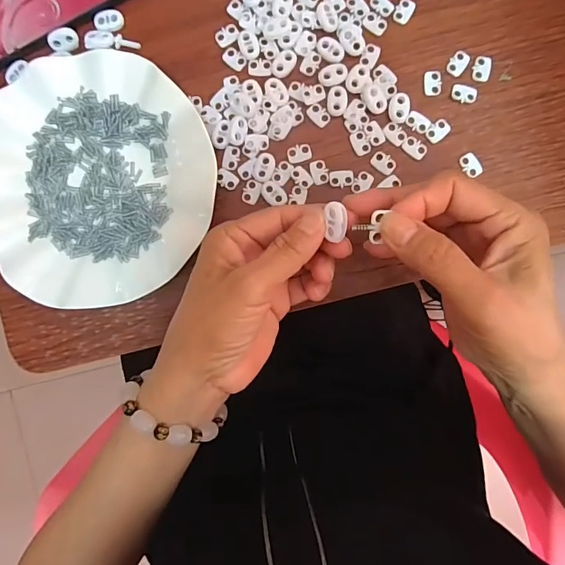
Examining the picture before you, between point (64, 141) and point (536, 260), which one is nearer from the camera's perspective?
point (536, 260)

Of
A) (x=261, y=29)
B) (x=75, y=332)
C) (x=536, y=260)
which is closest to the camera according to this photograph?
(x=536, y=260)

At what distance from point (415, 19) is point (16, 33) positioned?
1.022 feet

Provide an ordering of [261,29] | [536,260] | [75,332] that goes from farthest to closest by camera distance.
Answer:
[75,332] → [261,29] → [536,260]

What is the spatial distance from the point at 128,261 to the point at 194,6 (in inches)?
8.15

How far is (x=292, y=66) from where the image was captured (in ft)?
1.010

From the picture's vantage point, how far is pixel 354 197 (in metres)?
0.232

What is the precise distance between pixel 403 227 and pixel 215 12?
0.238 metres

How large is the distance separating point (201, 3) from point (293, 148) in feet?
0.447

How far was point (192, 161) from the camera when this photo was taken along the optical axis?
304 millimetres

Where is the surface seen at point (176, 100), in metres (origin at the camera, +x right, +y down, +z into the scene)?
(-0.079, -0.136, 0.294)

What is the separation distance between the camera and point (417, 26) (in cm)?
30.7

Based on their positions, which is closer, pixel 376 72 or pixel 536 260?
pixel 536 260

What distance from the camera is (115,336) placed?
33.7 cm

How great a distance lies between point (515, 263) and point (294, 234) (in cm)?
11.1

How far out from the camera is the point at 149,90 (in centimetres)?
29.6

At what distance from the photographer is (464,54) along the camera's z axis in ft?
1.006

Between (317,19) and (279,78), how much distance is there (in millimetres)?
53

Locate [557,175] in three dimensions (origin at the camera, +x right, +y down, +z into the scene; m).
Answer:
(0.215, -0.085, 0.323)

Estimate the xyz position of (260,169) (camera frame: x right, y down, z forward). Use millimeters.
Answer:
(-18, -89, 317)

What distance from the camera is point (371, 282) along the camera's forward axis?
0.323 m

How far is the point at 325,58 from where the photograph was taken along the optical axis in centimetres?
30.7
